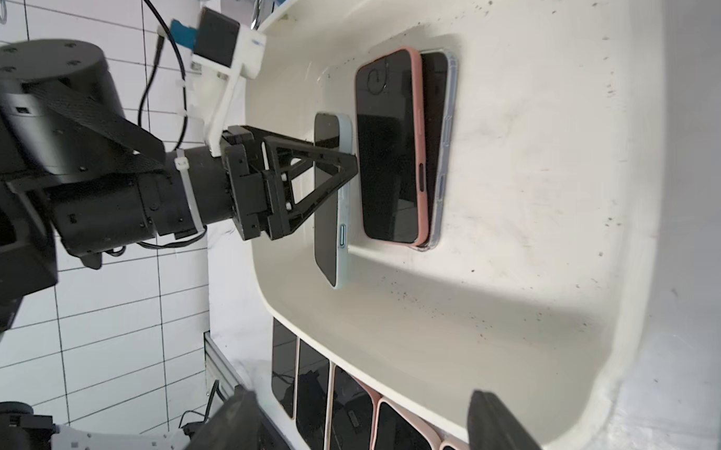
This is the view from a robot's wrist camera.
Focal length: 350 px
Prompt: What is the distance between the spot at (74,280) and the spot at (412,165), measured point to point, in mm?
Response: I'd say 719mm.

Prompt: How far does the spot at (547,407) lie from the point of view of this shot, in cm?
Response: Maybe 18.8cm.

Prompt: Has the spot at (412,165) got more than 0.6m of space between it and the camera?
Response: no

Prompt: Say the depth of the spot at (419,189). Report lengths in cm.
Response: 28.2cm.

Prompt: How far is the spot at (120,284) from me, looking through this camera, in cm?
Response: The spot at (120,284) sits about 72.7cm away.

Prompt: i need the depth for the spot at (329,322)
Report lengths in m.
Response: About 0.339m.

